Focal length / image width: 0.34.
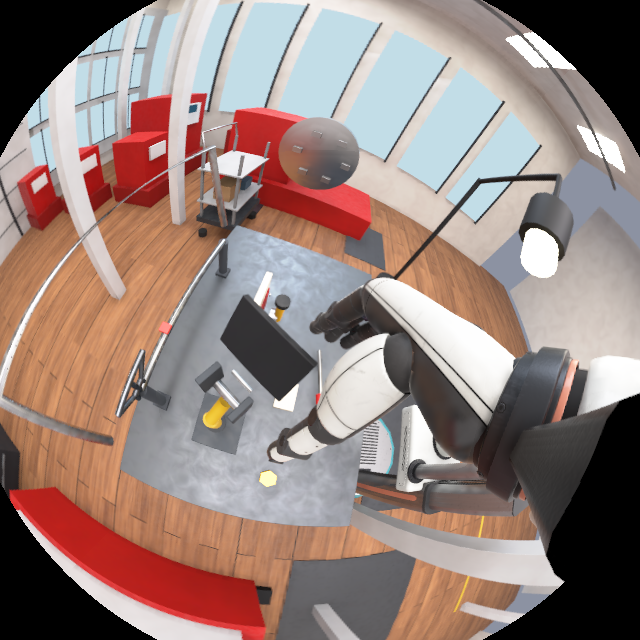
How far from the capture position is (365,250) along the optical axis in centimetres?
275.0

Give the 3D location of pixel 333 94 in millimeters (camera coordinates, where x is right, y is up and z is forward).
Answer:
(232, 3867, 2250)

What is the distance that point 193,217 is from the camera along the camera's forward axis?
204.4 centimetres

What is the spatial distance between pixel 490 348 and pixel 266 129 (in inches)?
112.44

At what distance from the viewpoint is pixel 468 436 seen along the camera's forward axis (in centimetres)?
5.9

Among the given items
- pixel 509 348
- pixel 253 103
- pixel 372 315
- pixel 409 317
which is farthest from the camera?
pixel 509 348

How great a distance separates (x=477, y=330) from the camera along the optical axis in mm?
80

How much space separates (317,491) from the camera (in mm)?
546

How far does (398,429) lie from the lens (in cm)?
163.8

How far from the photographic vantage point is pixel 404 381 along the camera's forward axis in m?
0.094

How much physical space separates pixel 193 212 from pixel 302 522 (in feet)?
9.601

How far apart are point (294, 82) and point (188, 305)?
4.285m

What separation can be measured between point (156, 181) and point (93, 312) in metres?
1.836

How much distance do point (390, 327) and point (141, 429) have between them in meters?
0.755

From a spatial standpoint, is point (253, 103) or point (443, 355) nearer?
point (443, 355)

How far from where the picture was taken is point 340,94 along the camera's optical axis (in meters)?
2.235

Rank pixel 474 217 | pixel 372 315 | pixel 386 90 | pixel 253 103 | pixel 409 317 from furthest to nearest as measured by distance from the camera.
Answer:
pixel 474 217
pixel 253 103
pixel 386 90
pixel 372 315
pixel 409 317

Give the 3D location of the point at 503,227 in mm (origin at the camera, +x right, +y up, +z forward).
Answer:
(4440, 2238, 3553)

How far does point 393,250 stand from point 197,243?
267.6 centimetres

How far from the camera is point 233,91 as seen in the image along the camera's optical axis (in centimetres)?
216.2

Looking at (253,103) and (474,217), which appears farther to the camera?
(474,217)

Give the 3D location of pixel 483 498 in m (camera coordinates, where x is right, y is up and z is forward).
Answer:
(0.443, -0.484, 0.318)

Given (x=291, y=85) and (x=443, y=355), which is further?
(x=291, y=85)
